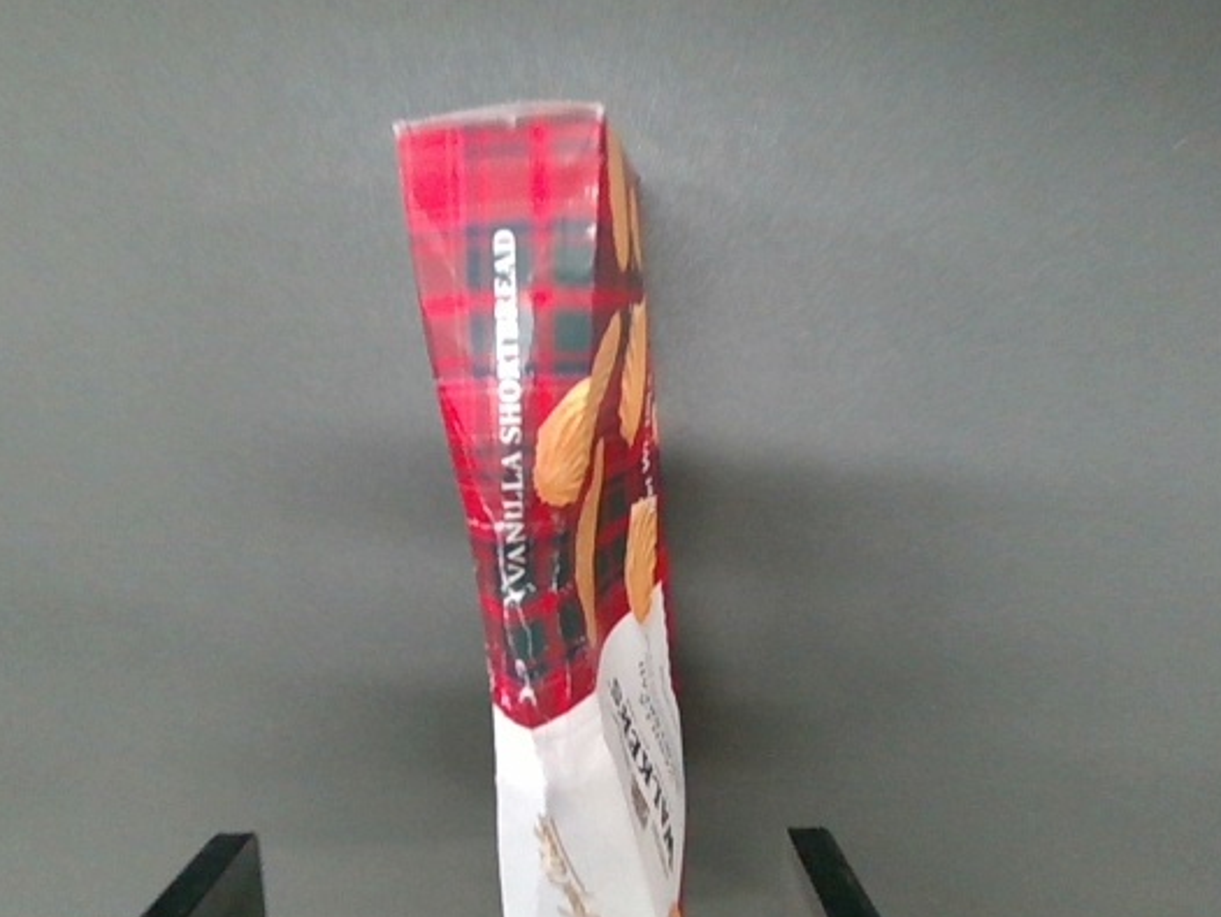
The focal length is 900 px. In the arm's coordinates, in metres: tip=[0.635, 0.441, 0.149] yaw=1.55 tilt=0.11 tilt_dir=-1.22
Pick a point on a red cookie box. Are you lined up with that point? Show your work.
Red cookie box: at (565, 562)
Where the gripper would land: (539, 765)
Gap right in the picture ≈ 0.005 m
Gap up in the picture ≈ 0.043 m
Picture right, in the arm's axes = (cos(yaw), sin(yaw)) = (cos(1.55), sin(1.55)) = (0.021, 1.000)
Picture up, in the arm's axes = (-sin(yaw), cos(yaw)) = (-1.000, 0.021)
Move = gap right × picture right + gap up × picture up = 0.005 × (0.021, 1.000) + 0.043 × (-1.000, 0.021) = (-0.043, 0.006) m
Target = tip + move = (0.635, 0.441) + (-0.043, 0.006) = (0.592, 0.447) m
Distance to move = √((-0.043)² + 0.006²) = 0.043 m
Lined up (within 0.02 m)? 0.043 ≥ 0.02, so no
